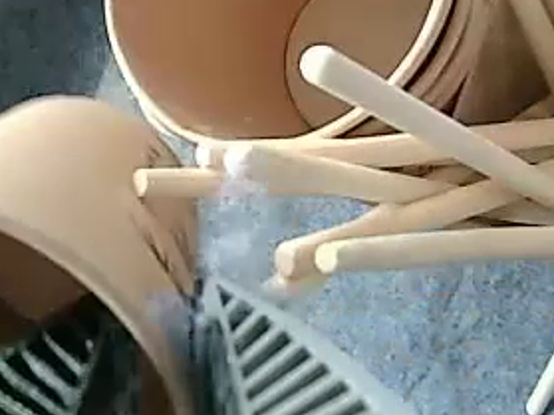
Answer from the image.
| estimated depth of the spot at pixel [28, 74] (centimeters) | 43.4 |
| Euclidean distance the spot at pixel [28, 74] to the spot at pixel [207, 348] (centimeters) | 34.2 |
| 3D distance between the spot at pixel [362, 318] and the spot at pixel [286, 390] (centimeters) | 24.2 |
| measured depth of the spot at pixel [306, 382] (centimeters) | 10.9 |
| farthest of the spot at pixel [110, 74] and the spot at pixel [483, 344] | spot at pixel [110, 74] |
| more distant: the spot at pixel [207, 348] or the spot at pixel [362, 318] | spot at pixel [362, 318] |
| the spot at pixel [286, 390] camera range (centimeters) | 10.8 |
